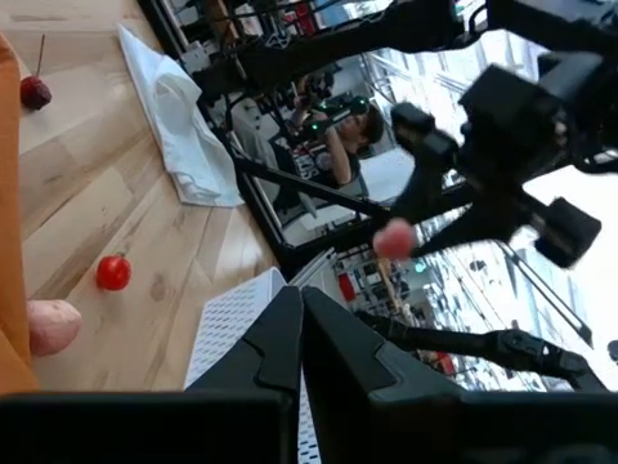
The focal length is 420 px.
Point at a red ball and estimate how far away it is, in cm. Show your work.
Position in the image: (36, 96)
Edge pixels: (36, 76), (36, 110)
Apparent size = 110 - 76 = 34 px
Real size ≈ 2.3 cm
Distance = focal length × real size / apparent size = 420 × 2.3 / 34 = 28.4 cm
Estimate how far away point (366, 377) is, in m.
0.062
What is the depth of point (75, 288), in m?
0.281
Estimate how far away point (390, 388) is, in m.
0.058
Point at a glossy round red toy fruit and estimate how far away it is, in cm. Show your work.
Position in the image: (113, 275)
Edge pixels: (113, 255), (113, 290)
Apparent size = 290 - 255 = 35 px
Real size ≈ 2.5 cm
Distance = focal length × real size / apparent size = 420 × 2.5 / 35 = 30.0 cm
